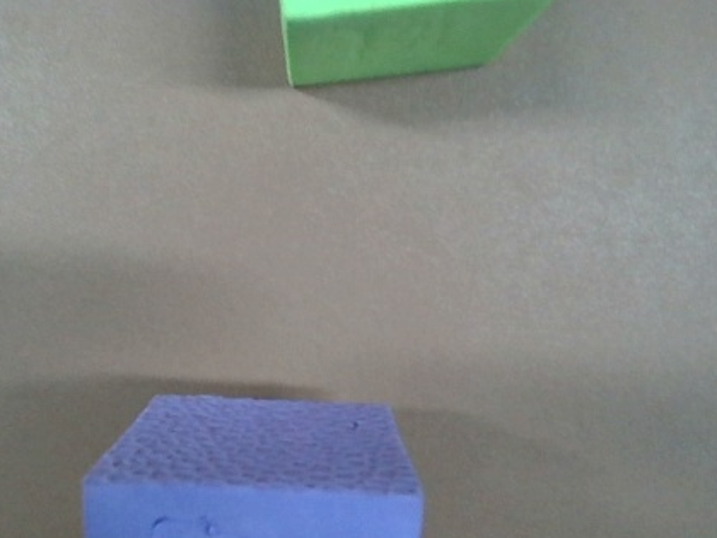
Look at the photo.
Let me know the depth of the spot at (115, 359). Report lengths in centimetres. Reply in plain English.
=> About 19.5 cm from the camera.
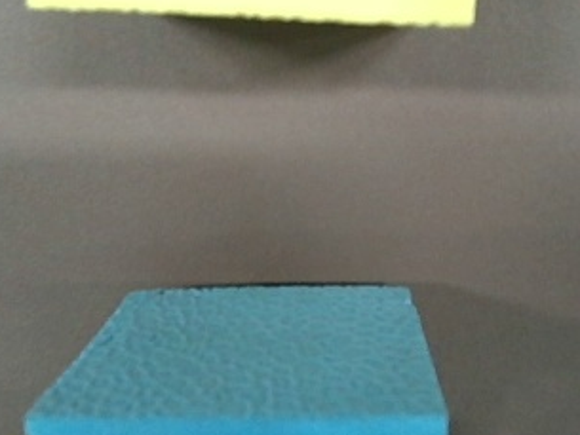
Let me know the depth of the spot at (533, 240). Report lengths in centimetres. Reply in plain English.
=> About 15.8 cm from the camera.
